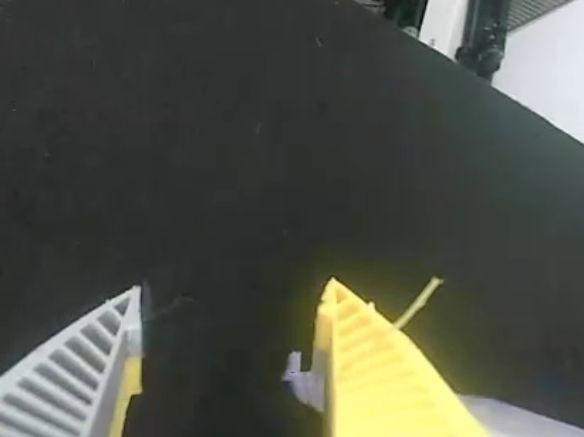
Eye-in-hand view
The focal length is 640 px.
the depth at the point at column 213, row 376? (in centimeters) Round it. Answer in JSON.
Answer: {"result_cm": 34}
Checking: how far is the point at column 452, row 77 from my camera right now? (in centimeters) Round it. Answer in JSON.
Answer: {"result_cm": 45}
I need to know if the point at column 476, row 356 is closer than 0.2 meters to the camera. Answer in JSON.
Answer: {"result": false}
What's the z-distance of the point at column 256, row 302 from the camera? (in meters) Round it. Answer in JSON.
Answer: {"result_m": 0.36}
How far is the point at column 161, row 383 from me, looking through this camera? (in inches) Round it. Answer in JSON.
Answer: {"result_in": 13}
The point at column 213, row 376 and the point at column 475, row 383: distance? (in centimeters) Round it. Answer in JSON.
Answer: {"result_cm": 17}
